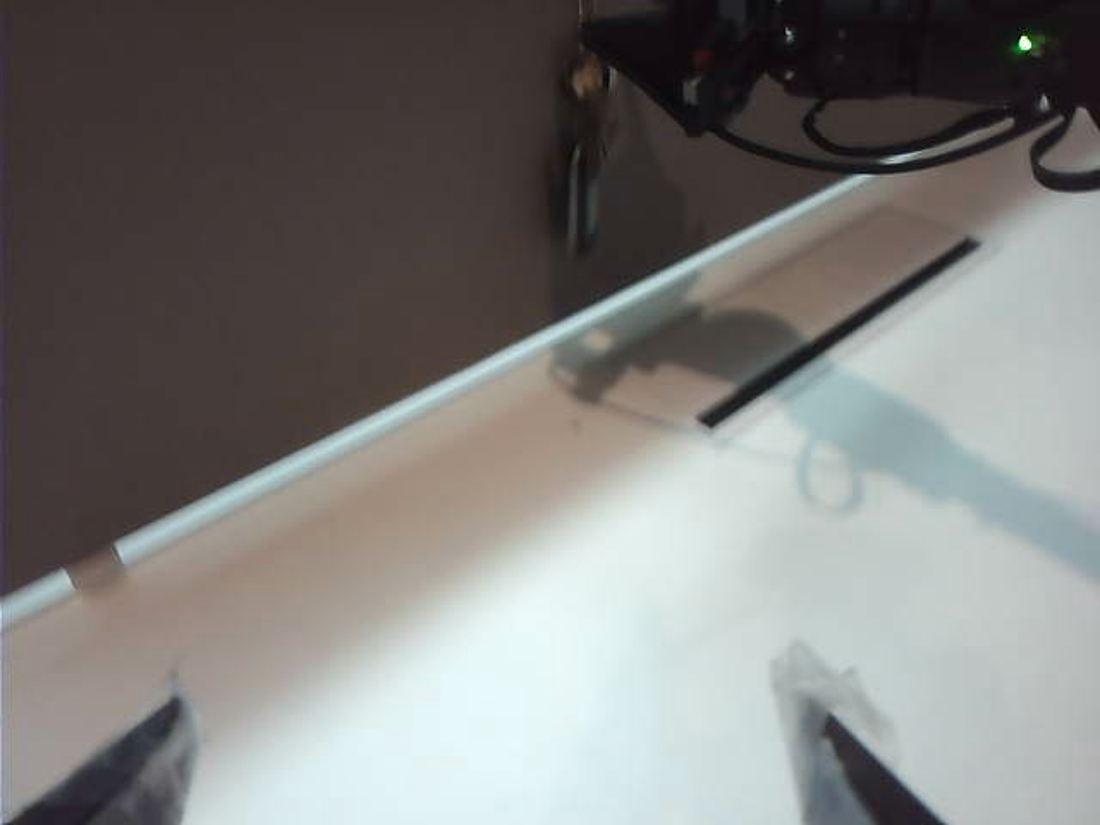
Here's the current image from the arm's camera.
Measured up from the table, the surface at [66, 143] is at 21.4 centimeters.
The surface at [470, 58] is 20.7 centimeters above the table.
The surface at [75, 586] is 0.0 centimeters above the table.
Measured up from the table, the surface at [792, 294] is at 0.0 centimeters.
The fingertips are 23.2 centimeters off the table.
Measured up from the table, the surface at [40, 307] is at 15.7 centimeters.
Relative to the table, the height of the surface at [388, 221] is 14.0 centimeters.
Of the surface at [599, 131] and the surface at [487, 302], the surface at [599, 131] is higher.
